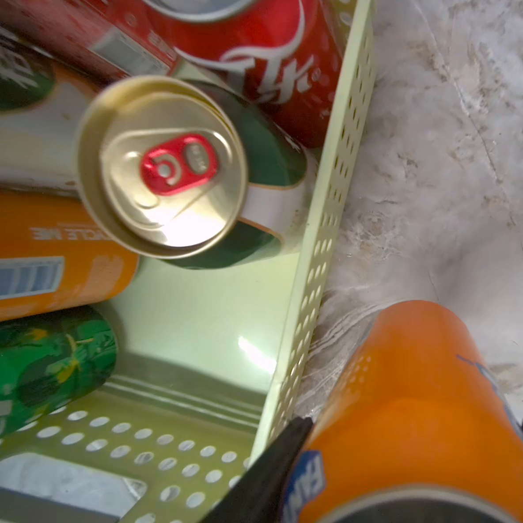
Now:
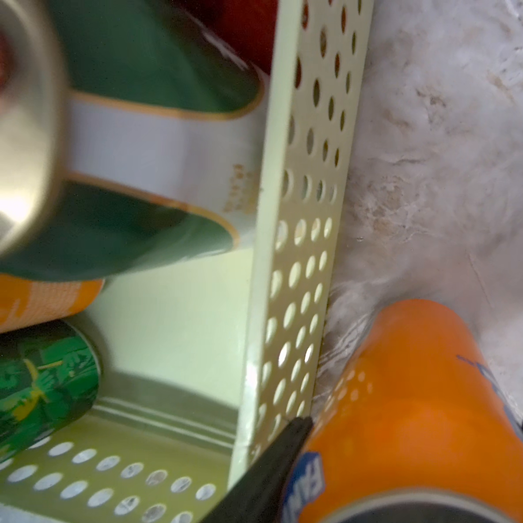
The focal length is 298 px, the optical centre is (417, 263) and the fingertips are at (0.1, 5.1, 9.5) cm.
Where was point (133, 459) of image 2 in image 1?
[142, 425]
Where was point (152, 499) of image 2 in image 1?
[164, 455]
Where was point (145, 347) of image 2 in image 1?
[159, 333]
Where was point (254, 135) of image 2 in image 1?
[304, 193]
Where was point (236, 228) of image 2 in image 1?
[285, 246]
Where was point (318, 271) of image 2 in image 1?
[320, 276]
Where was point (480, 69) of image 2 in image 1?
[442, 145]
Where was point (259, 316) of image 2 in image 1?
[295, 312]
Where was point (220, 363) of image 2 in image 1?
[227, 348]
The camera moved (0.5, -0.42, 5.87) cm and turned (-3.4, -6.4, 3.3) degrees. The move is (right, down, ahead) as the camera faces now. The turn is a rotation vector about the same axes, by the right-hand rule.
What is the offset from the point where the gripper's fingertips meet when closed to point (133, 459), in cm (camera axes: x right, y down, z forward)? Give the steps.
In image 1: (142, 425)
Lens distortion: small
Without the rotation = (142, 425) rotated by (3.4, 6.4, -3.3) degrees = (213, 403)
Shift in x = 213 - 133 = 80 px
Pixels from centre = 213 - 417 = -204 px
Depth = (focal length * move right - pixels from centre * move ahead) / shift = (298 * 0.5 - (-204) * 5.87) / 80 = (149 - (-1197.48)) / 80 = 1346.48 / 80 = 16.8 cm
Right of the camera ~ -16.1 cm
Down from the camera ~ 10.3 cm
From the fingertips = (right, down, depth) - fingertips = (-16.1, 10.3, 16.8) - (0.1, 5.1, 9.5) = (-16.2, 5.2, 7.3) cm
If I closed now, would that point be between the fingertips? no
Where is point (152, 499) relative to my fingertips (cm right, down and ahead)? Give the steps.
In image 1: (164, 455)
Lens distortion: small
Without the rotation = (164, 455) rotated by (3.4, 6.4, -3.3) degrees = (233, 429)
Shift in x = 233 - 152 = 81 px
Pixels from centre = 233 - 417 = -184 px
Depth = (focal length * move right - pixels from centre * move ahead) / shift = (298 * 0.5 - (-184) * 5.87) / 81 = (149 - (-1080.08)) / 81 = 1229.08 / 81 = 15.2 cm
Right of the camera ~ -13.6 cm
Down from the camera ~ 11.3 cm
From the fingertips = (right, down, depth) - fingertips = (-13.6, 11.3, 15.2) - (0.1, 5.1, 9.5) = (-13.7, 6.2, 5.7) cm
If I closed now, would that point be between the fingertips? no
